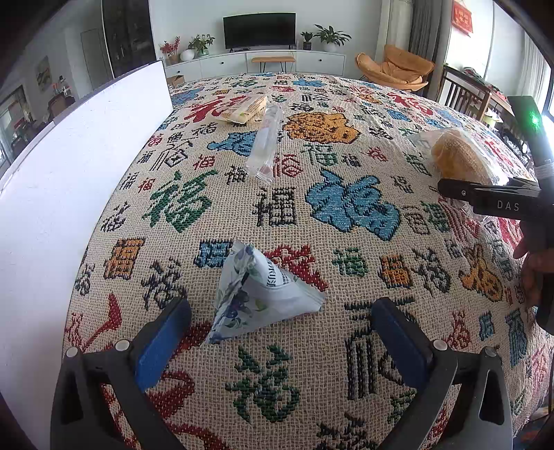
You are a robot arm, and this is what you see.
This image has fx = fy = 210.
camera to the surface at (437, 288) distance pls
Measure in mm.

Maybe 110 mm.

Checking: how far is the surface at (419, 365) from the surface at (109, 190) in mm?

Around 261 mm.

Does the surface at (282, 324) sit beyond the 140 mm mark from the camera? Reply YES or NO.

NO

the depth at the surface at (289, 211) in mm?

The depth is 148 mm.

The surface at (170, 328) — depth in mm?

Roughly 81 mm from the viewpoint.

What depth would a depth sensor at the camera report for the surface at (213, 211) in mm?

The surface at (213, 211) sits about 147 mm away.

